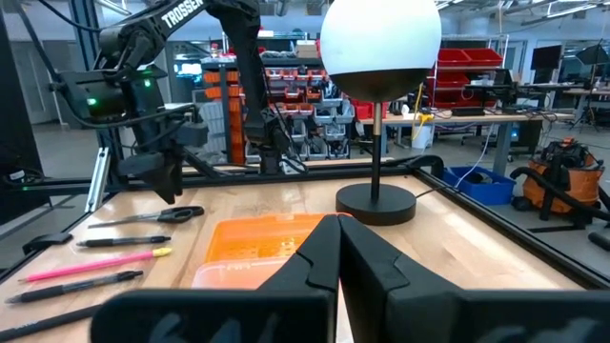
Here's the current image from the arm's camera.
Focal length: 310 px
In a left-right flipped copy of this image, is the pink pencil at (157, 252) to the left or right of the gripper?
right

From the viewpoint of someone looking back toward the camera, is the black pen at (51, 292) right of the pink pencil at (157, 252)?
yes

